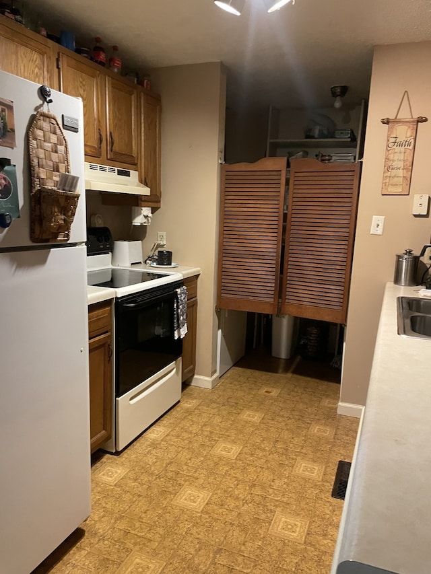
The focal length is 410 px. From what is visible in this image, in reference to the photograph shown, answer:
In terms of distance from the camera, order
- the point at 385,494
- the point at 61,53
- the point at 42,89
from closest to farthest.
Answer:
the point at 385,494 < the point at 42,89 < the point at 61,53

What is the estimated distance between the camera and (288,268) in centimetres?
299

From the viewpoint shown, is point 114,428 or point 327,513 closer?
point 327,513

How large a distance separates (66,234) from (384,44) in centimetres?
219

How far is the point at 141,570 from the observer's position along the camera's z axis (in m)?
1.57

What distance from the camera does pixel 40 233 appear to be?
1347 millimetres

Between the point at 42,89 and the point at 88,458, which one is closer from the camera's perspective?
the point at 42,89

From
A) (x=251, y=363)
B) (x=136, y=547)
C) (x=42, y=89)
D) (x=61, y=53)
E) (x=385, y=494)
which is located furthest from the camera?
(x=251, y=363)

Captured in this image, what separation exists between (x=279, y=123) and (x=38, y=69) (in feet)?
9.16

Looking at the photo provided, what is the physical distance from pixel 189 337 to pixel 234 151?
222cm

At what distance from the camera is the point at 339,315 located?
286cm

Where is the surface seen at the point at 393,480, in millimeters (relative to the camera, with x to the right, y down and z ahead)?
(276, 301, 643)

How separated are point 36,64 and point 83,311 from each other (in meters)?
1.30

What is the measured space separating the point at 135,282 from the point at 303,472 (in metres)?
1.39

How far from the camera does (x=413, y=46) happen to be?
241 centimetres

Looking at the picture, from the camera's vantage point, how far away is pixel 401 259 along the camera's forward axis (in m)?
2.46

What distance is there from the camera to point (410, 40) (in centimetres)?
237

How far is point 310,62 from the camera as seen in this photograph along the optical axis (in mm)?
2766

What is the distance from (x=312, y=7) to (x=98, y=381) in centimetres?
212

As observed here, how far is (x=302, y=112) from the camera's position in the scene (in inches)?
165

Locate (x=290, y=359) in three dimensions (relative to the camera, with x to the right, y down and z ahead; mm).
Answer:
(715, 692, 3949)

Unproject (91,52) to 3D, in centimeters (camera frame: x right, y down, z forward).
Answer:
(-76, -144, 254)

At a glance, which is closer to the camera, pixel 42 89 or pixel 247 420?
pixel 42 89
